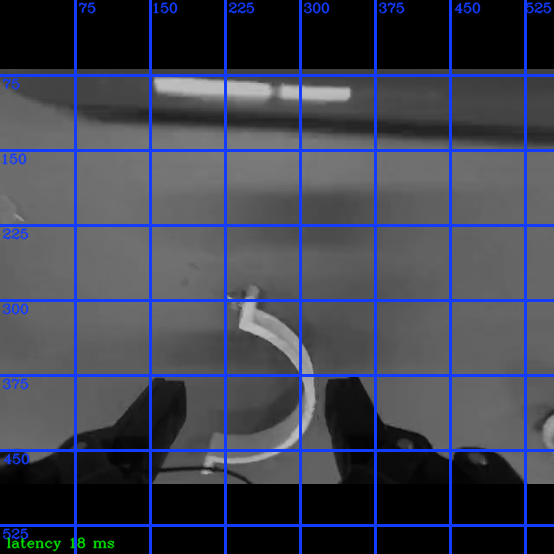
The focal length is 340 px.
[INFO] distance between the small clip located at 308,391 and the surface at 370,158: 14.3 cm
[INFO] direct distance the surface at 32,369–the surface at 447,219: 29.7 cm
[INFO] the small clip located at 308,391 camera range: 21.2 cm
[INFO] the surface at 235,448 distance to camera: 24.7 cm
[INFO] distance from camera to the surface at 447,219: 18.8 cm
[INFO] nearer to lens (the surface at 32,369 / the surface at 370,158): the surface at 370,158
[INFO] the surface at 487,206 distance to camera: 18.5 cm
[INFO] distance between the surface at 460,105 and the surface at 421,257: 8.1 cm
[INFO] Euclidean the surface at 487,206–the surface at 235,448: 23.1 cm
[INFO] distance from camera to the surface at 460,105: 15.1 cm
